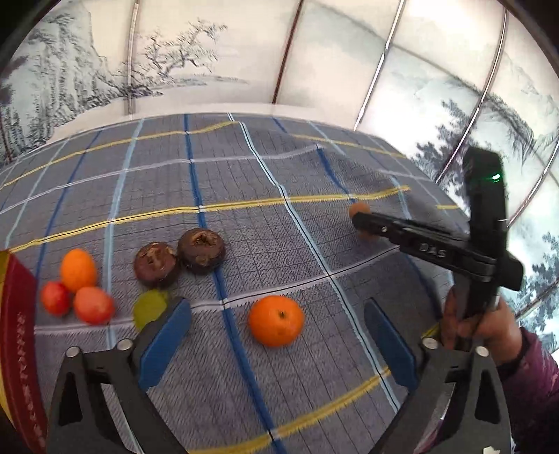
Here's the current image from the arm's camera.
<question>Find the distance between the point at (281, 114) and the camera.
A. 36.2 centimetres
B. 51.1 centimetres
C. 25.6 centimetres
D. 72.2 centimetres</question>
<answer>B</answer>
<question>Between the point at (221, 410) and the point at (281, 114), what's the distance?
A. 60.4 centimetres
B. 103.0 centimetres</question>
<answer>A</answer>
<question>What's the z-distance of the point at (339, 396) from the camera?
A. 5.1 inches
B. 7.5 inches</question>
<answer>A</answer>
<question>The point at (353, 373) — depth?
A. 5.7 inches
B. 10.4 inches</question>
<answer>A</answer>
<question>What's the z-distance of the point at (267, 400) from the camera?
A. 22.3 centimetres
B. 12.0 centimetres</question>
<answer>B</answer>
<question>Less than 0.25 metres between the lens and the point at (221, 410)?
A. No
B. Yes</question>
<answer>B</answer>
